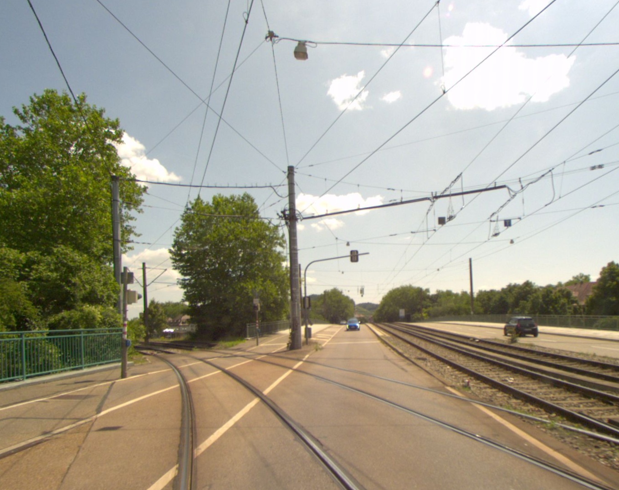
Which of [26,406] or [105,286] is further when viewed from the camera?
[105,286]

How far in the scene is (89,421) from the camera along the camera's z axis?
7334 mm

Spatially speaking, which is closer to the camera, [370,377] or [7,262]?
[370,377]

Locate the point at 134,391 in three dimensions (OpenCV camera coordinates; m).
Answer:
(-4.40, 3.70, 10.35)

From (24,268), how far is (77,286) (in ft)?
15.1

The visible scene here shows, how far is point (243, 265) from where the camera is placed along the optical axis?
45032mm

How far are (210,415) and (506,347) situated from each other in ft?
58.6

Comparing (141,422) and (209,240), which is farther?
(209,240)

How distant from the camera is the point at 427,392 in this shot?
850 cm

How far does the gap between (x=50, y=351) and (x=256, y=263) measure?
2885 centimetres

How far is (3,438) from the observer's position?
6.39 meters

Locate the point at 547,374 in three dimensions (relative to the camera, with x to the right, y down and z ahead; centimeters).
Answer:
(684, 364, 1092)

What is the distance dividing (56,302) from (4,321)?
4240 mm

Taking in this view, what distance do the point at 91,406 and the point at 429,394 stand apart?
713 cm

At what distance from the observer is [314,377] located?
12.3 metres

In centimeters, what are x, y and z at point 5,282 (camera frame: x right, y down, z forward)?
(-1096, 145, 1597)

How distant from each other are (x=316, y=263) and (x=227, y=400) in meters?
18.4

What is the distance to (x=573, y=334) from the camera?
92.9ft

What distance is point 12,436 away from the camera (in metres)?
6.46

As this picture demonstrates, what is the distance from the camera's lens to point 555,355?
15.2 m

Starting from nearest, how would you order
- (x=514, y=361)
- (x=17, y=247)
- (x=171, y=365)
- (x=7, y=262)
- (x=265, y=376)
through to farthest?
1. (x=265, y=376)
2. (x=514, y=361)
3. (x=7, y=262)
4. (x=171, y=365)
5. (x=17, y=247)

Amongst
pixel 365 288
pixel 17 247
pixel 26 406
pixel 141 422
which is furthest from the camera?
pixel 365 288

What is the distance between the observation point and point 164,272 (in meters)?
41.4
